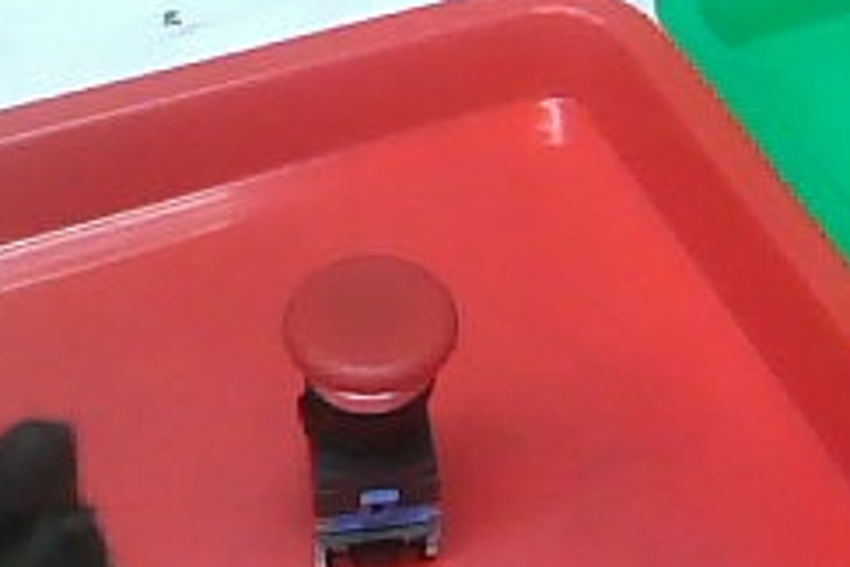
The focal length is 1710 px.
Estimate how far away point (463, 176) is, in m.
0.514
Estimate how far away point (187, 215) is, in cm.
49.3
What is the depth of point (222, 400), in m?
0.447
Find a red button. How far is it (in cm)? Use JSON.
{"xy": [365, 316], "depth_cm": 37.4}
